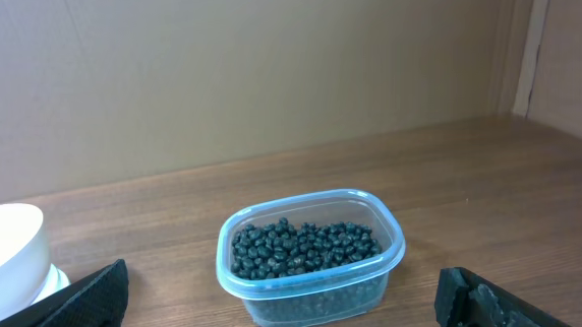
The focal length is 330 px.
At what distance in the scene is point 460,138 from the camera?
586 millimetres

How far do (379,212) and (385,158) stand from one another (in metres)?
0.260

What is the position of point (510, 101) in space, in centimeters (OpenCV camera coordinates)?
(43.9, -12.5, 65.9)

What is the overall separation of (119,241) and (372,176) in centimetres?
37.6

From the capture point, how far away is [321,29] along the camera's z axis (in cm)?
55.3

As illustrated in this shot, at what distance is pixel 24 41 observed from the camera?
1.649ft

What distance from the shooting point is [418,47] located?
58.9 centimetres

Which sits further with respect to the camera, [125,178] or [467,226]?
[125,178]

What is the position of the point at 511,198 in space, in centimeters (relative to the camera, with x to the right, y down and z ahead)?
(27.7, 4.4, 41.5)

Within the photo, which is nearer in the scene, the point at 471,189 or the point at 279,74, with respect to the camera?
the point at 471,189

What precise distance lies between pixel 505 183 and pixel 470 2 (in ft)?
1.079

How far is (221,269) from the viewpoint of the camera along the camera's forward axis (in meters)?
0.265

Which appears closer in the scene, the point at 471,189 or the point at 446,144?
the point at 471,189

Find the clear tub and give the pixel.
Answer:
[316, 295]

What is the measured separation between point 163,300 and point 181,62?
1.235 ft

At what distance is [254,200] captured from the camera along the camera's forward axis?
1.621 ft

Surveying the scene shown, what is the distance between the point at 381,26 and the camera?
1.849 ft

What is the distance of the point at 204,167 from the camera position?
0.625 metres
